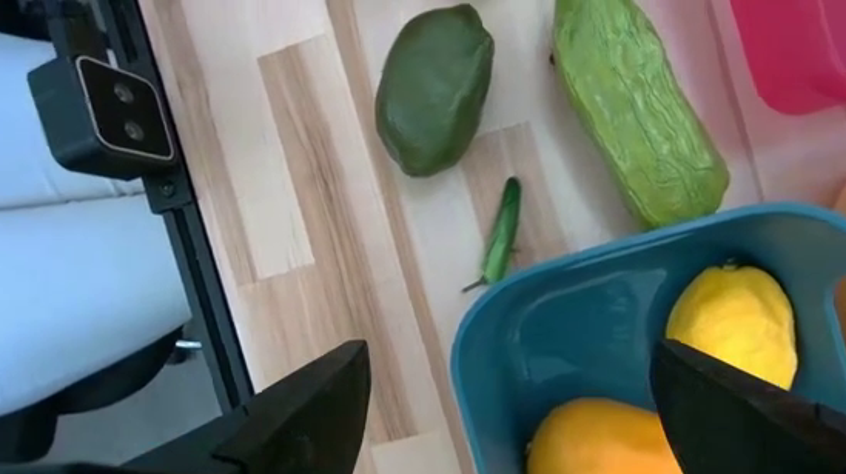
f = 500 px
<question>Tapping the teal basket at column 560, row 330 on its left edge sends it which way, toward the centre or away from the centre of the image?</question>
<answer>Away from the centre.</answer>
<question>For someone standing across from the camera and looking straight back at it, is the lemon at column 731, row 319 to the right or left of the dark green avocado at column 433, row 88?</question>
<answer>Left.</answer>
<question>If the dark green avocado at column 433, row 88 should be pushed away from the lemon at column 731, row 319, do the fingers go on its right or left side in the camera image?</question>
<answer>Right.</answer>
